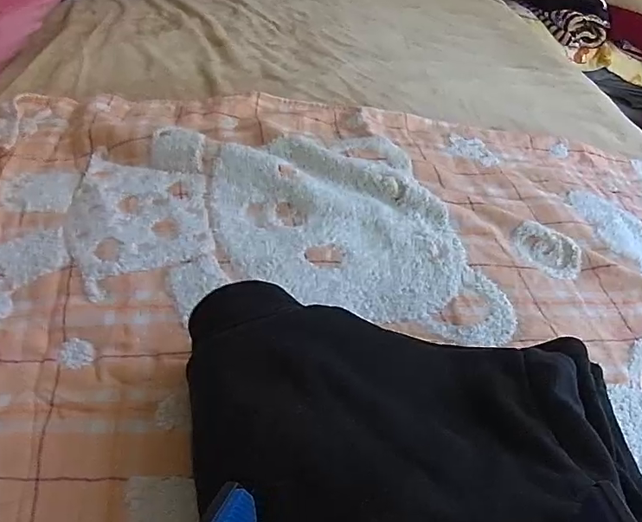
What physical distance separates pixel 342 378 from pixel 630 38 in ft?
5.458

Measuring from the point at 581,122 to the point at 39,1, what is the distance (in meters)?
0.776

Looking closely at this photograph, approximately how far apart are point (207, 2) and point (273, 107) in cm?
43.3

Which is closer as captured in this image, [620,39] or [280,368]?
[280,368]

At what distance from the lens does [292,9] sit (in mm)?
843

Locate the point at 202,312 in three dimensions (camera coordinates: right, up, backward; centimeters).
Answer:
(-5.9, -2.4, -25.9)

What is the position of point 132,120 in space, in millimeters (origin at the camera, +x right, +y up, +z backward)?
(-173, 132, -457)

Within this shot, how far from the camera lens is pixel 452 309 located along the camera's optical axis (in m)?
0.344

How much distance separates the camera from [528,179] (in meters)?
0.511

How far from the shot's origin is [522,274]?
0.386 meters

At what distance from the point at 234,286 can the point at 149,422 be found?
0.261ft

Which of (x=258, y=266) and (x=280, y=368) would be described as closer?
(x=280, y=368)

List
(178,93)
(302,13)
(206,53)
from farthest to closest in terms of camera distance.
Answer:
(302,13), (206,53), (178,93)

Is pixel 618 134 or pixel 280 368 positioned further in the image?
pixel 618 134

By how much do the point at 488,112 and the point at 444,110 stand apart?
7.1 cm

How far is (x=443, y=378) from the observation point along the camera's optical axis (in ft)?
0.771

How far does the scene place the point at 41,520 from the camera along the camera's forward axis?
0.200 m

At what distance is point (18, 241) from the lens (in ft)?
1.095

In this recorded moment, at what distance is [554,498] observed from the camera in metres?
0.175

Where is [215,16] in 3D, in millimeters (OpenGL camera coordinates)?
(-173, 378, -751)

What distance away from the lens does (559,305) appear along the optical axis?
368 mm

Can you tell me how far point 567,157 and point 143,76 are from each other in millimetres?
495

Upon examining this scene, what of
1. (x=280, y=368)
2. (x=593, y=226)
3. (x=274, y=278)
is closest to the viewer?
(x=280, y=368)
